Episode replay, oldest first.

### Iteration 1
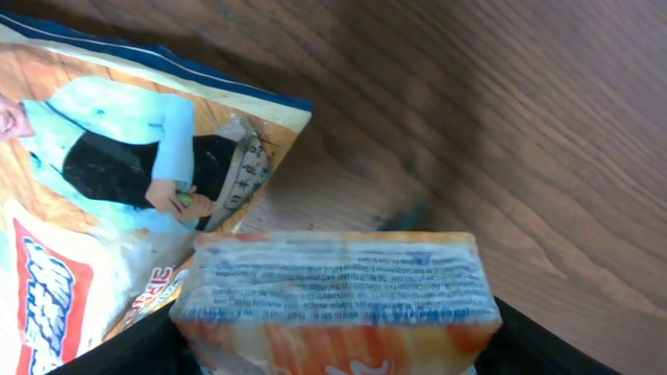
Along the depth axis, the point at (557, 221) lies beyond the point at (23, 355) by 4 inches.
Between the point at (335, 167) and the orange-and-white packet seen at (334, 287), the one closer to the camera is the orange-and-white packet seen at (334, 287).
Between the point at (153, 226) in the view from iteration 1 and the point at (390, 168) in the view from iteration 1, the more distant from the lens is the point at (390, 168) in the view from iteration 1.
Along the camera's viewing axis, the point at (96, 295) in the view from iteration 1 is 4 inches out.

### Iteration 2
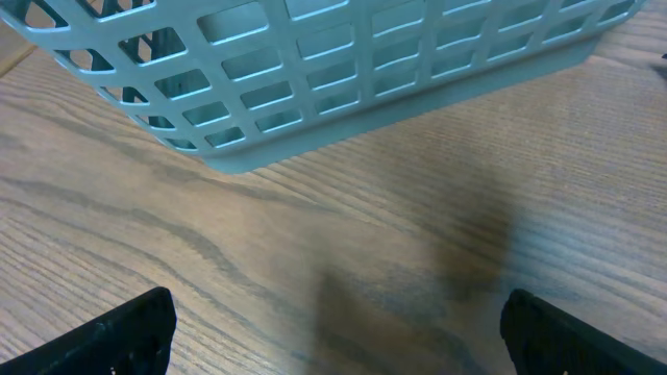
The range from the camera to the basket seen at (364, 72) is 7 inches.
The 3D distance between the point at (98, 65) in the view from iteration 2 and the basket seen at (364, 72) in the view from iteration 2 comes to 5 inches.
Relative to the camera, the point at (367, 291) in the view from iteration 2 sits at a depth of 8 inches.
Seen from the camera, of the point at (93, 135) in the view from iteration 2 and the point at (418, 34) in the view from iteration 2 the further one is the point at (93, 135) in the view from iteration 2.
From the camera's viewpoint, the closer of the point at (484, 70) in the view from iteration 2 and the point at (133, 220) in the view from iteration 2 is the point at (484, 70) in the view from iteration 2.
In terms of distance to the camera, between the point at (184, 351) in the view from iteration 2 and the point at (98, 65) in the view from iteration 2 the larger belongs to the point at (184, 351) in the view from iteration 2.
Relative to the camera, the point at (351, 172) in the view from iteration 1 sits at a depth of 7 inches.
